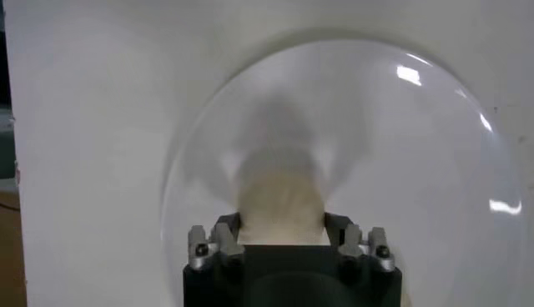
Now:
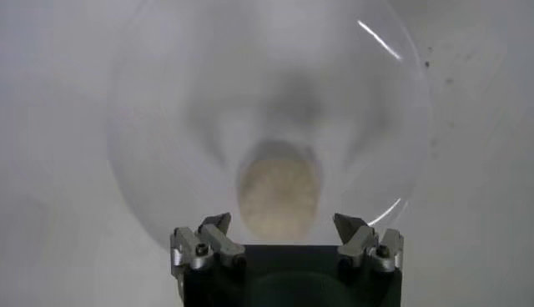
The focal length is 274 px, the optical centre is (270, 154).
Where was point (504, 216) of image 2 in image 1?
out of view
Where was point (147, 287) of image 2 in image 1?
out of view
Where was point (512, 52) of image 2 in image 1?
out of view
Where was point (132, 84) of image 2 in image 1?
[191, 209]
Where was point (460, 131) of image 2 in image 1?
out of view
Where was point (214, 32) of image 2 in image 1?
[272, 137]
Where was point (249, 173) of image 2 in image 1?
hidden
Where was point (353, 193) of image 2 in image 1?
[442, 286]
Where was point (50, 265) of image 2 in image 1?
out of view
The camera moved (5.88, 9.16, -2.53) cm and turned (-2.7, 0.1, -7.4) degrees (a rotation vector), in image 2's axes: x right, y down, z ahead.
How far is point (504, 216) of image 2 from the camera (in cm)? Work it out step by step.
Same point in image 1: out of view, so can't triangulate
Depth ≈ 30.7 cm
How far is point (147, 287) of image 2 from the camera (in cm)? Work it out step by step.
Same point in image 1: out of view, so can't triangulate
Depth ≈ 28.2 cm
